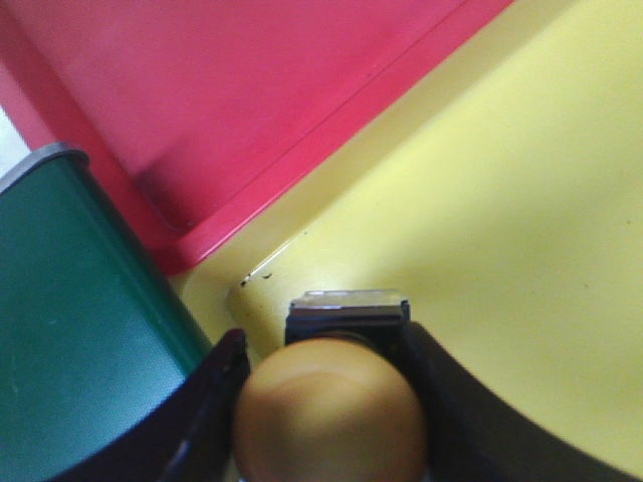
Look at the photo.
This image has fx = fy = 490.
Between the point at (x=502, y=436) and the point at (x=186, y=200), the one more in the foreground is the point at (x=502, y=436).
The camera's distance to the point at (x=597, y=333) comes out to 9 inches.
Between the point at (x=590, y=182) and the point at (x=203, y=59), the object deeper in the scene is the point at (x=203, y=59).
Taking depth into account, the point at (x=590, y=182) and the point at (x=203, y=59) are 8 inches apart.
